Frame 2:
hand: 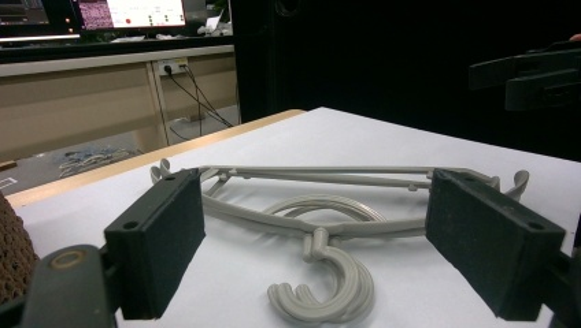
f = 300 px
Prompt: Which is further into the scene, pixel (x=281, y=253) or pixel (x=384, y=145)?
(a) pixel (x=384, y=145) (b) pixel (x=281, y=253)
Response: a

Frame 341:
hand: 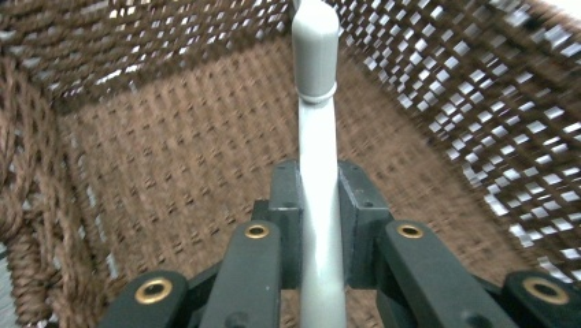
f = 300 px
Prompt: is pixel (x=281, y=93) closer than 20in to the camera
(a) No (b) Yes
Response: b

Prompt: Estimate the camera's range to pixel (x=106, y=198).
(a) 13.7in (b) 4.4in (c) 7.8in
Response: c

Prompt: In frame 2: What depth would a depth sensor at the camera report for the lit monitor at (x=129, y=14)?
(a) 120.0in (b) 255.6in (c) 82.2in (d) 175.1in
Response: c

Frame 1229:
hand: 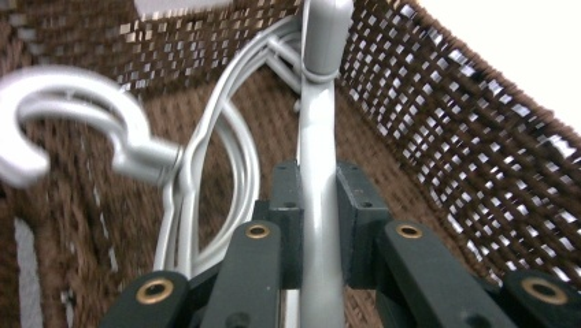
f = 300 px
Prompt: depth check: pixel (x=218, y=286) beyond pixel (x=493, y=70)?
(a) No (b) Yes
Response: a

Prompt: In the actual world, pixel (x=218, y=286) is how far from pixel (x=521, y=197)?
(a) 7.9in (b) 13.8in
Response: a

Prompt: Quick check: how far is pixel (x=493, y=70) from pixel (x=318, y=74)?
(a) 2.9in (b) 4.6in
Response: b

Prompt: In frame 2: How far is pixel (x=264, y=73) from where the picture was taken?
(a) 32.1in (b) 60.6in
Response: b

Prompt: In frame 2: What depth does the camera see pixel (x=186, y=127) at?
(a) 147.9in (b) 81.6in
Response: b

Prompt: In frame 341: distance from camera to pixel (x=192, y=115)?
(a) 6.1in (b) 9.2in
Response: b

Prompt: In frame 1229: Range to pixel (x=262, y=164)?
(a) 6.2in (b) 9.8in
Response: b

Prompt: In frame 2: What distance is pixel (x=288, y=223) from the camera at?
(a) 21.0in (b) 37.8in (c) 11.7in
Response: c

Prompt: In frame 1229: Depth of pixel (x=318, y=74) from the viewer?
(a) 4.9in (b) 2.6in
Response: a

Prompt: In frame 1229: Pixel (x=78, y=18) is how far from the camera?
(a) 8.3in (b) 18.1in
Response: a

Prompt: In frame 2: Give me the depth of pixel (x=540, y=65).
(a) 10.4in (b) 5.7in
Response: a

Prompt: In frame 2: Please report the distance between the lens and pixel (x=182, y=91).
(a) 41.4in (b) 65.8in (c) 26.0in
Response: b

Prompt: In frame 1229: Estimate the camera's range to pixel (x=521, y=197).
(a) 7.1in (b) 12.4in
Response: a

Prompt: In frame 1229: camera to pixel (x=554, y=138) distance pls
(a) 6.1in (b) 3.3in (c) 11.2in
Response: a

